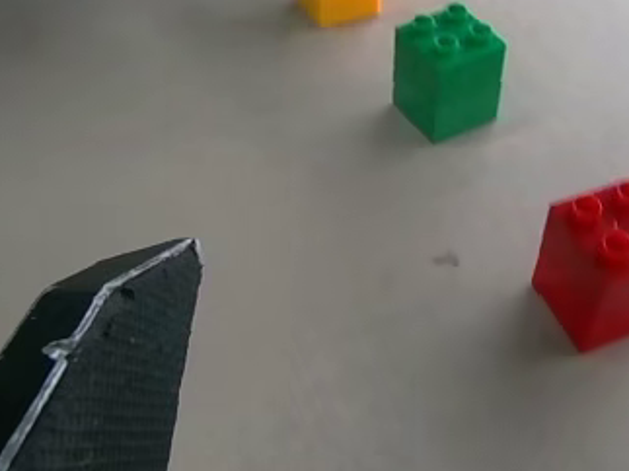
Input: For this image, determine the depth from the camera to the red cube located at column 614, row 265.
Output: 0.199 m
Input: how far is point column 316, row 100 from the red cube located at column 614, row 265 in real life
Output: 0.148 m
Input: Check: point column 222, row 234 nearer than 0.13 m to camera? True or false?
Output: false
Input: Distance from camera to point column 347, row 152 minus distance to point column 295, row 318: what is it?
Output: 0.047 m
